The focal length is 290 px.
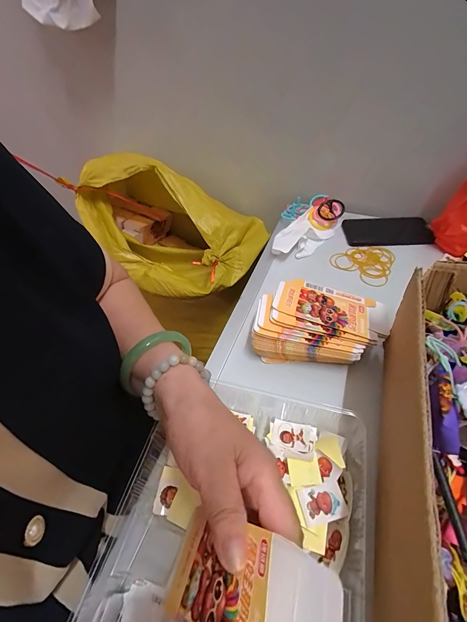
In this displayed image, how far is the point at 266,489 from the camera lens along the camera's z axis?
18.8cm

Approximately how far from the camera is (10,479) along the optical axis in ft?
0.62

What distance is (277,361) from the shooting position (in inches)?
15.77

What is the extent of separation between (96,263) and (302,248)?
0.36 metres

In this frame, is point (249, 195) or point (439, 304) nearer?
point (439, 304)

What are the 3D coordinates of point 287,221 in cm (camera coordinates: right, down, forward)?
(11.5, -19.0, 61.4)

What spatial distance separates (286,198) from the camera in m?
0.72

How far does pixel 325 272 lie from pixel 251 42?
345 millimetres

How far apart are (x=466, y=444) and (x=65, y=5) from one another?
0.83 meters

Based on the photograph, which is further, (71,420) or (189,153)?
(189,153)

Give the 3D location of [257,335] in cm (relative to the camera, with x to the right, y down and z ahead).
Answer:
(3.0, 3.0, 35.9)

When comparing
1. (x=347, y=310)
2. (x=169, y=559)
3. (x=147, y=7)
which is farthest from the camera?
(x=147, y=7)

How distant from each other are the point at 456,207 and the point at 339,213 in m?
0.19

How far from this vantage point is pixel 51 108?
0.71 meters

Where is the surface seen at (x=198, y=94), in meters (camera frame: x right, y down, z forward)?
(-0.079, -0.498, 0.670)

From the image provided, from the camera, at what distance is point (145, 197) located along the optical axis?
82.7cm

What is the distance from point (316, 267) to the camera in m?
0.52

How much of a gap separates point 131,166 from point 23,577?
622 millimetres

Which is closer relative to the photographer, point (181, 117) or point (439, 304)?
point (439, 304)

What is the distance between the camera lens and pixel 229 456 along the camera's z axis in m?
0.20

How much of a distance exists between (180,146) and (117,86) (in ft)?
0.66

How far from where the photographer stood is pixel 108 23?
54.3cm

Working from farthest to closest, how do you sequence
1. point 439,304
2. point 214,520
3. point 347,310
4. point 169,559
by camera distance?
point 347,310
point 439,304
point 169,559
point 214,520
